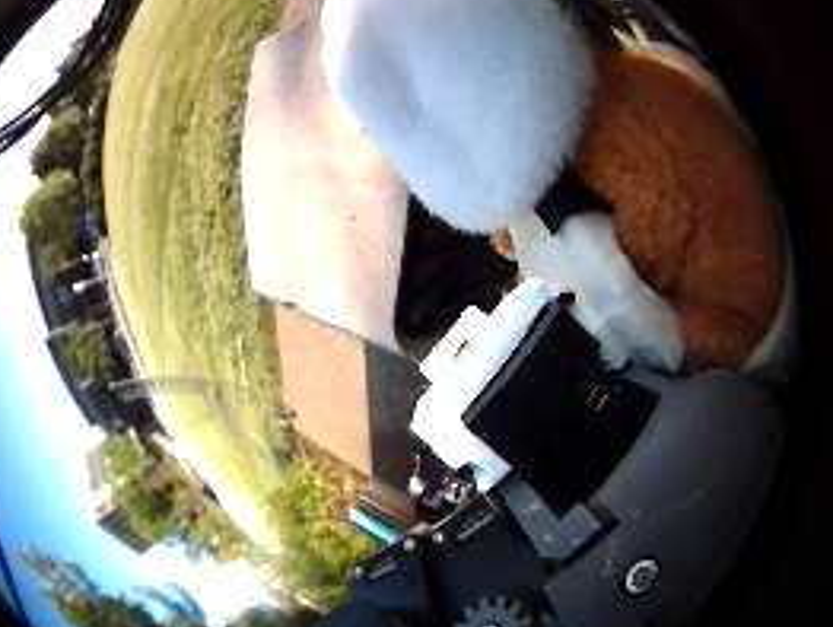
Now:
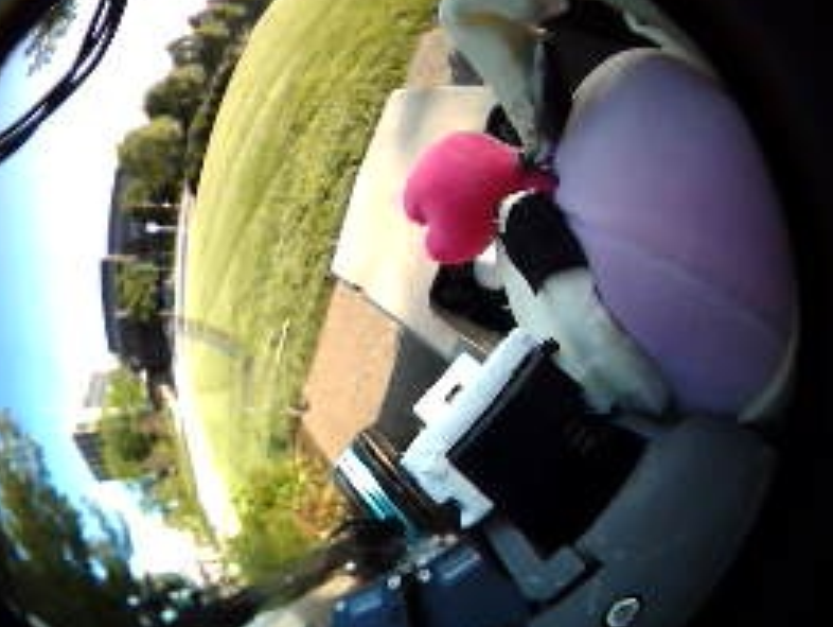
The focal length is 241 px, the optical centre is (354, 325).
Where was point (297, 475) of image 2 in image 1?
[313, 482]
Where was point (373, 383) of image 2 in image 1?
[350, 376]
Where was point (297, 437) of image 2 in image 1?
[298, 444]
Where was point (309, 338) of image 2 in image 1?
[268, 348]
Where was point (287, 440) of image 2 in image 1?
[290, 449]
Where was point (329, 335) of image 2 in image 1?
[285, 339]
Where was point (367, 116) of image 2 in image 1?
[245, 89]
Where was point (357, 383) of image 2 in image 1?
[333, 380]
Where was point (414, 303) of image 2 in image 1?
[368, 311]
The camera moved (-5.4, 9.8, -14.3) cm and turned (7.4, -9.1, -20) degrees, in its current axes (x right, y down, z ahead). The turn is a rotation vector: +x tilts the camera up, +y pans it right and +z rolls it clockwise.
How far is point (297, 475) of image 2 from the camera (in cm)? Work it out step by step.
Same point in image 1: (313, 482)
Lens distortion: too large to triangulate
Depth by eye: about 187.0 cm
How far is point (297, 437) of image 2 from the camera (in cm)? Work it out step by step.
Same point in image 1: (298, 444)
Lens distortion: too large to triangulate
Depth by eye: about 222.6 cm
